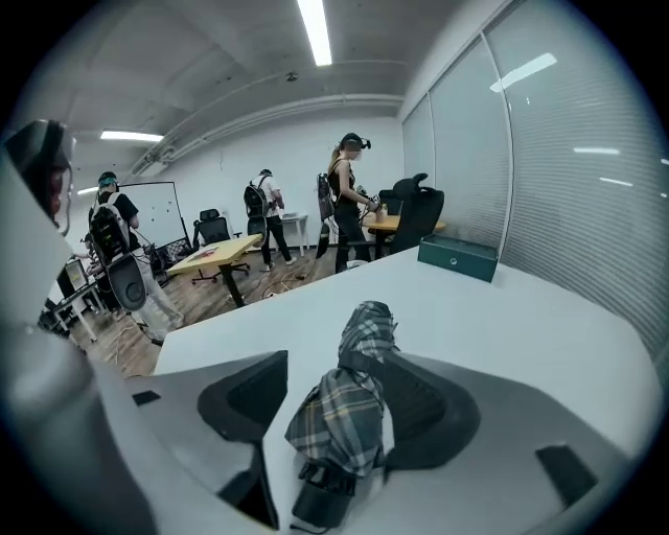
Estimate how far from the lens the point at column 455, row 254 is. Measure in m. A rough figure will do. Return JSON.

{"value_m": 0.4}

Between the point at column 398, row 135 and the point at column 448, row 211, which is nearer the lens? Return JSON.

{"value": "point at column 448, row 211"}

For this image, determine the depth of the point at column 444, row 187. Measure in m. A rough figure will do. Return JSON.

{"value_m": 1.3}

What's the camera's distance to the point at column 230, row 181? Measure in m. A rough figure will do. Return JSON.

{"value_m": 2.6}

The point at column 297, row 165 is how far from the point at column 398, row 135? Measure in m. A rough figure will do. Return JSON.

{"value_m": 1.9}

